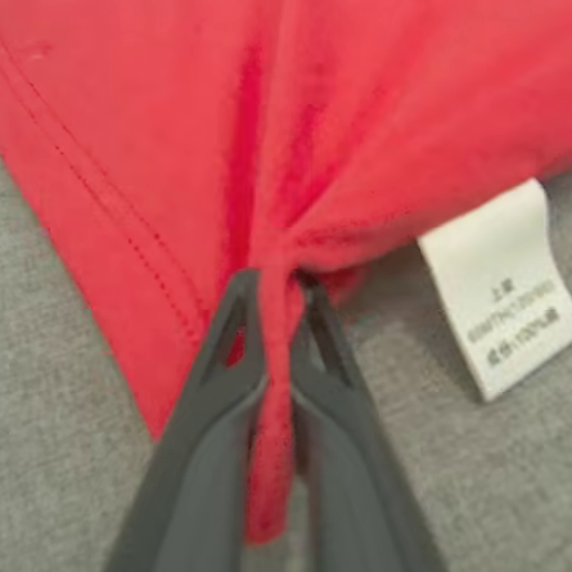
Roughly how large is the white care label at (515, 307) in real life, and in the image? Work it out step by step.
Actual size ≈ 2.9 cm
Edges: (478, 210), (538, 367)
Size in the image = √((538 - 478)² + (367 - 210)²) = 168 px
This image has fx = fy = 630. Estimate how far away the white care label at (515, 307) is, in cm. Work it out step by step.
Distance = focal length × actual size / size in the image = 630 × 2.9 / 168 = 10.9 cm
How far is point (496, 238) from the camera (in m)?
0.108
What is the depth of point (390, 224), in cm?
10.9
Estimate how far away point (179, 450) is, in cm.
7.1
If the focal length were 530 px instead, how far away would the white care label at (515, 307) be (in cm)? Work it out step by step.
Distance = focal length × actual size / size in the image = 530 × 2.9 / 168 = 9.1 cm
